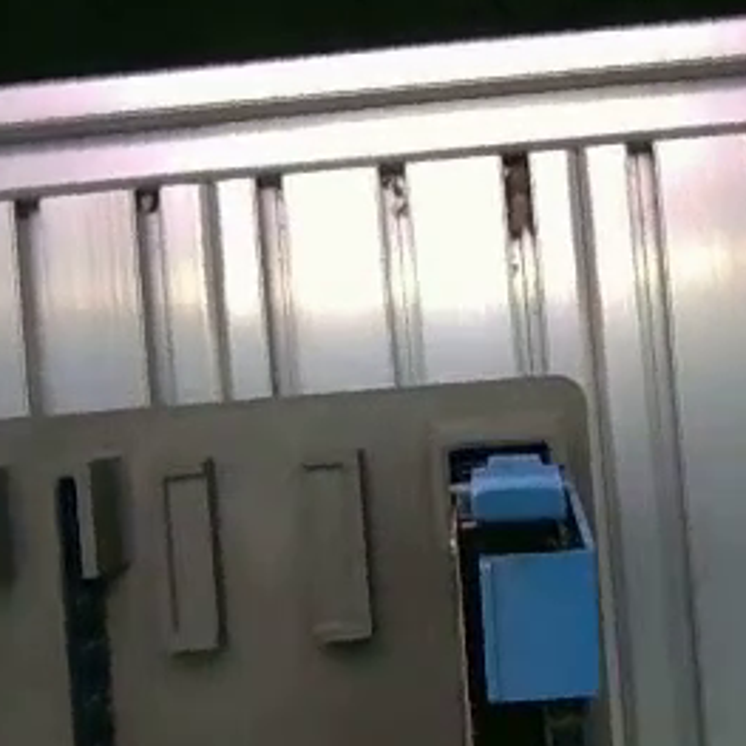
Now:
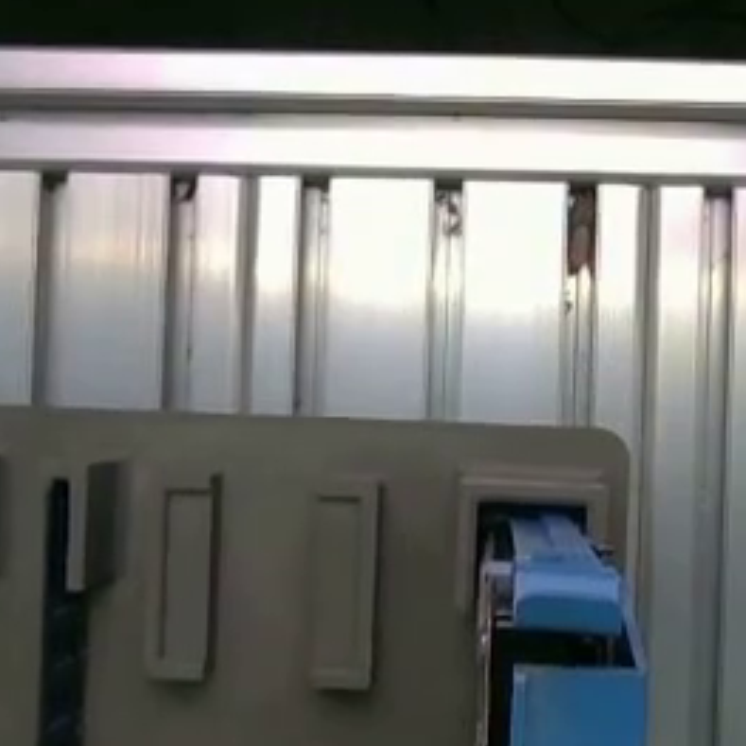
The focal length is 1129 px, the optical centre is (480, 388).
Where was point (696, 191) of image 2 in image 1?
[619, 149]
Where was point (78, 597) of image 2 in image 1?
[94, 584]
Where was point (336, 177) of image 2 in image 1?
[287, 174]
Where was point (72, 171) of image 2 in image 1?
[42, 197]
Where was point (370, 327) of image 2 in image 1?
[335, 310]
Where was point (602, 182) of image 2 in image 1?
[532, 151]
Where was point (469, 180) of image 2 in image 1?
[410, 162]
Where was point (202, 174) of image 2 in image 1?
[164, 185]
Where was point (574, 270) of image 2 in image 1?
[516, 235]
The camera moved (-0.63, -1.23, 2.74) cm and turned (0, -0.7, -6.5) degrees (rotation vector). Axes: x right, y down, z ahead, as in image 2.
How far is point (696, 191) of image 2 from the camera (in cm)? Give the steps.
In image 1: (619, 149)
Lens distortion: small
With the camera's turn undone = (619, 149) rotated by (0, 0.7, 6.5) degrees = (659, 167)
Shift in x = 659 - 696 = -37 px
Pixels from centre = 659 - 480 = 179 px
Depth = (focal length × move right - pixels from centre × move ahead) / shift = (1129 × (-0.63) - 179 × 2.74) / (-37) = (-711.27 - 490.46) / (-37) = -1201.73 / (-37) = 32.5 cm
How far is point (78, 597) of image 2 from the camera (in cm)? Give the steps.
In image 1: (94, 584)
Lens distortion: small
With the camera's turn undone = (94, 584) rotated by (0, 0.7, 6.5) degrees = (90, 539)
Shift in y = 539 - 597 = -58 px
Pixels from centre = 539 - 388 = 151 px
Depth = (focal length × move down - pixels from centre × move ahead) / shift = (1129 × (-1.23) - 151 × 2.74) / (-58) = (-1388.67 - 413.74) / (-58) = -1802.41 / (-58) = 31.1 cm
